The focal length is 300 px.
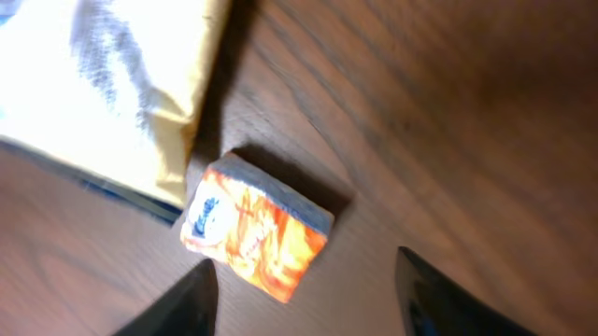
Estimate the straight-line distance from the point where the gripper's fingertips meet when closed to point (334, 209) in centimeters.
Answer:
8.3

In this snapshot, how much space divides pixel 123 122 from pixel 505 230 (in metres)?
0.196

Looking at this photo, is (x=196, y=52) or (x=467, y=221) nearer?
(x=196, y=52)

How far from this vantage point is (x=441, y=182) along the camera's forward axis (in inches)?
6.16

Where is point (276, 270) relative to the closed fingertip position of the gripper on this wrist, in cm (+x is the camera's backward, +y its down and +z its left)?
(-6.1, 1.8, 1.0)

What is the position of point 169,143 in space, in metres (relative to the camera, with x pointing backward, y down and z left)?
(-0.149, -0.012, 0.062)

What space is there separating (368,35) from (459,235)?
115 mm

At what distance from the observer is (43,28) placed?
0.118 metres

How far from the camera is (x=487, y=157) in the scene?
148 millimetres

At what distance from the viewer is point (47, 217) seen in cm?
22.9

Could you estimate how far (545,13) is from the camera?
0.126 meters

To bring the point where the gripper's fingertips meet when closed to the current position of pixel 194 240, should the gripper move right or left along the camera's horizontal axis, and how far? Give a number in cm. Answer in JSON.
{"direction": "left", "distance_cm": 5.4}

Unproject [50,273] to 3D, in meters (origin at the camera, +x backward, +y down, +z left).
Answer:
(-0.248, 0.088, 0.203)

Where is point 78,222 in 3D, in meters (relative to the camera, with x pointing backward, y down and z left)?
(-0.223, 0.042, 0.162)

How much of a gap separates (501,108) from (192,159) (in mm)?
167

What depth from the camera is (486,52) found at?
0.442 ft

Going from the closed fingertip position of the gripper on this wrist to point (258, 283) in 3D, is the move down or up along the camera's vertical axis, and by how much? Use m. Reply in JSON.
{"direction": "down", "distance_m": 0.028}

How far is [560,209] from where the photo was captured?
148 mm

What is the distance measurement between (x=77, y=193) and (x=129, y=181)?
0.094m

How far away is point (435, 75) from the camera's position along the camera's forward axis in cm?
14.2

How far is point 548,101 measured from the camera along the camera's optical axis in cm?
13.5

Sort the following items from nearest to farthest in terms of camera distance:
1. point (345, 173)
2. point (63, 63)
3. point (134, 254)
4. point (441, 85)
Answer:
point (63, 63) → point (441, 85) → point (345, 173) → point (134, 254)

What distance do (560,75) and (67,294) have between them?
14.22 inches

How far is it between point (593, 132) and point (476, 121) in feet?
0.158

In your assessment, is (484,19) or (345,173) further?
(345,173)

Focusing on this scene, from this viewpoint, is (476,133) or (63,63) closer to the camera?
(63,63)

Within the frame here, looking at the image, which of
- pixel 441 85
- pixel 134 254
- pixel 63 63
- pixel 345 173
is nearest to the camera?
pixel 63 63
